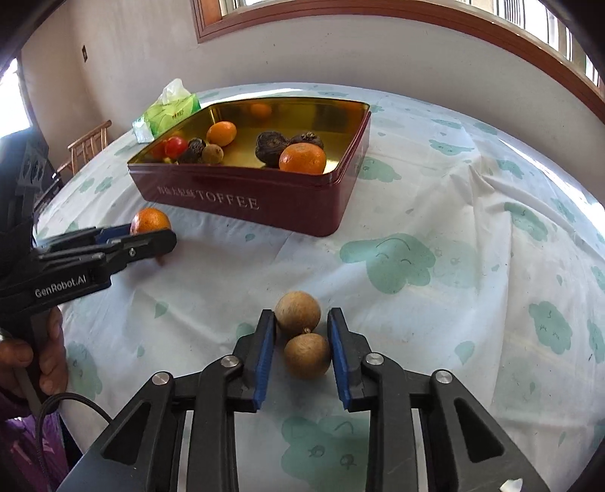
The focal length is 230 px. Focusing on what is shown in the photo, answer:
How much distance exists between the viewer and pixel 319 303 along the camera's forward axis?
0.438ft

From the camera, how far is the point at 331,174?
0.128 meters

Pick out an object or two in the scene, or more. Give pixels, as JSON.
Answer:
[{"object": "wooden chair", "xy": [87, 146]}]

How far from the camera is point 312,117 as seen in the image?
25.7cm

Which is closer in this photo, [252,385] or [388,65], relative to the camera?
[252,385]

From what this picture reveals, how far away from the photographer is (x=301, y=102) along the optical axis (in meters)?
0.244

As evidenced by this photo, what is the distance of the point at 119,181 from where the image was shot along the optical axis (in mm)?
272

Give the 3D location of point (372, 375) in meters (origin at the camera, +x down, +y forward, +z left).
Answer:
(0.041, 0.071, -0.024)

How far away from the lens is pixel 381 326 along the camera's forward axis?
122mm

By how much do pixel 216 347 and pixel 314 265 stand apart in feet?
0.261

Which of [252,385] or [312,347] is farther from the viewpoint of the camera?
[312,347]

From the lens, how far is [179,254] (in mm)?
165

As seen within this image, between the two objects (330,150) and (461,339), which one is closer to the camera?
(461,339)

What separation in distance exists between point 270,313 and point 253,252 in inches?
2.31

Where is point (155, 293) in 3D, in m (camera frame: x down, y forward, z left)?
(0.026, 0.145, 0.107)

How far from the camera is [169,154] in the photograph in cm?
23.3

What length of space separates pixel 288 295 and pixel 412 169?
192mm

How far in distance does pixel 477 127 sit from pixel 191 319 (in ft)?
1.791
